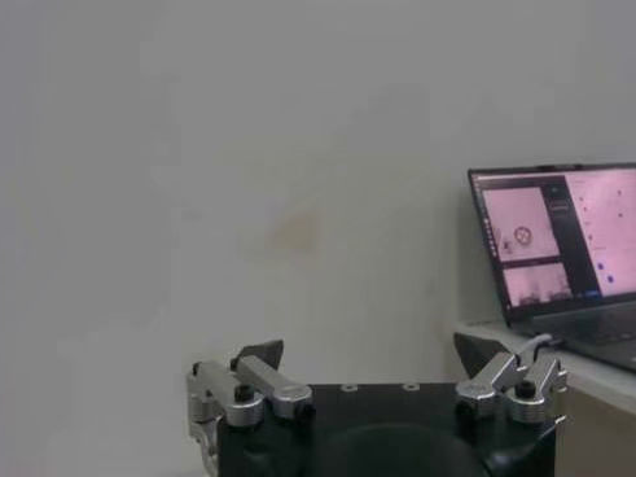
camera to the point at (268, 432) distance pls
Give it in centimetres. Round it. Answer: Roughly 14cm.
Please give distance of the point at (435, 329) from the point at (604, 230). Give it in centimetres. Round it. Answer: Roughly 34cm.
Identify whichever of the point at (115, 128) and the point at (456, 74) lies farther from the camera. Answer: The point at (456, 74).
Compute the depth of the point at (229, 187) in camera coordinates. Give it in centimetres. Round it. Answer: Roughly 64cm.
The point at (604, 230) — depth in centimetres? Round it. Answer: Roughly 70cm.
